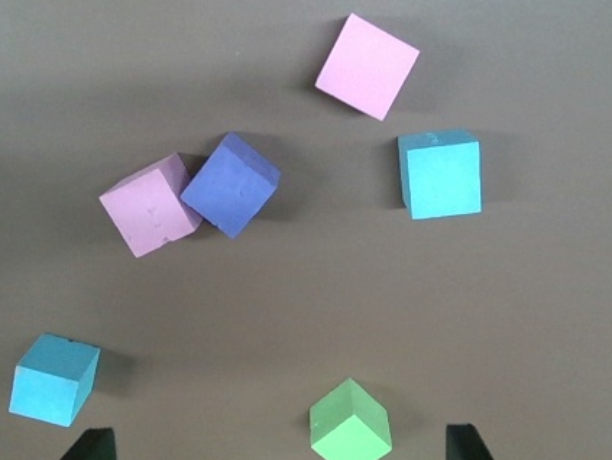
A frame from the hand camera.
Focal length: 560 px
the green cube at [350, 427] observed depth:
55.3 centimetres
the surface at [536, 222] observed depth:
52.7 centimetres
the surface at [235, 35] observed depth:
47.7 centimetres
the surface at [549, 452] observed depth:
62.6 centimetres
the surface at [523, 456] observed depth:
63.0 centimetres
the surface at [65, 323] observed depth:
58.7 centimetres
